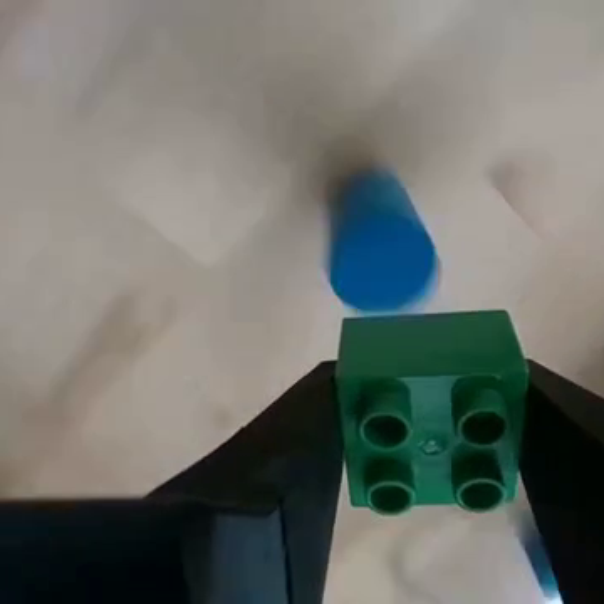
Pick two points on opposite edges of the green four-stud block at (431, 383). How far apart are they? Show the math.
Actual size: about 3.6 cm
Opposite edges: (429, 314), (436, 504)
Apparent size = sqrt((436 - 429)^2 + (504 - 314)^2) = 190 px
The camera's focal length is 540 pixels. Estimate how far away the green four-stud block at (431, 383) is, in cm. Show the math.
Distance from the camera = focal length * actual size / apparent size = 540 * 3.6 / 190 = 10.2 cm
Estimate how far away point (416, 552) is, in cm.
27.4
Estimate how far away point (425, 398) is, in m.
0.094
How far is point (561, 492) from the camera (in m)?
0.081
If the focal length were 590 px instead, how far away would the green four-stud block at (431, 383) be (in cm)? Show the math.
Distance from the camera = focal length * actual size / apparent size = 590 * 3.6 / 190 = 11.2 cm
